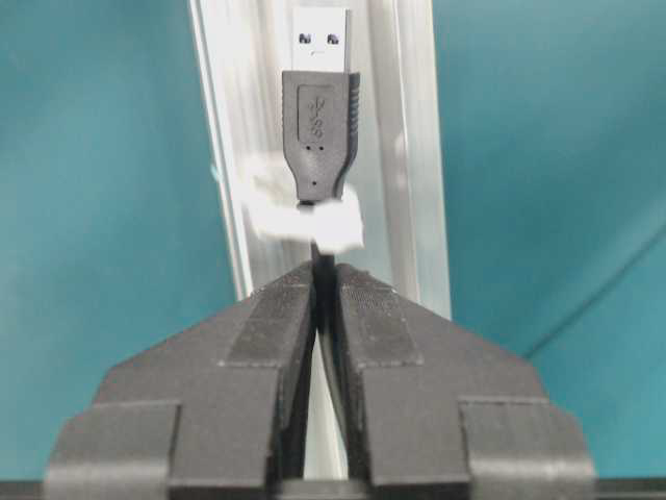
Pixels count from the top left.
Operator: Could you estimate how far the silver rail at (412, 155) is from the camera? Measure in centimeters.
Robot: 19.1 cm
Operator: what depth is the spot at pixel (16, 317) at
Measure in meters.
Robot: 0.194 m
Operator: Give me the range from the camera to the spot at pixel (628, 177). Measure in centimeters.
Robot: 24.4 cm
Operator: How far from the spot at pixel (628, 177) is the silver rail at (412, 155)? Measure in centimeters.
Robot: 10.0 cm
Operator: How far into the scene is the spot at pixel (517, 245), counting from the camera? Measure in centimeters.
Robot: 23.8 cm
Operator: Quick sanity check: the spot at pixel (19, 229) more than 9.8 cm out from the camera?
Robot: Yes
